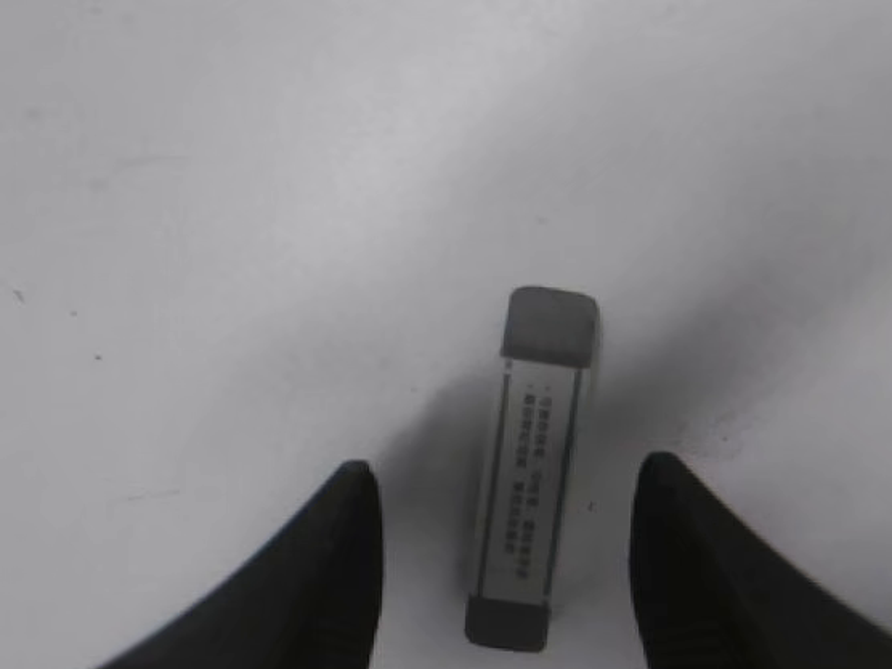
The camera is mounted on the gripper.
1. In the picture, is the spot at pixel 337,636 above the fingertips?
no
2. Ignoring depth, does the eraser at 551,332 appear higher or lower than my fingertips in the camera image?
higher
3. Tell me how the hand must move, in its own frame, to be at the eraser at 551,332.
0.3 inches right, then 0.9 inches up, then 0.9 inches forward
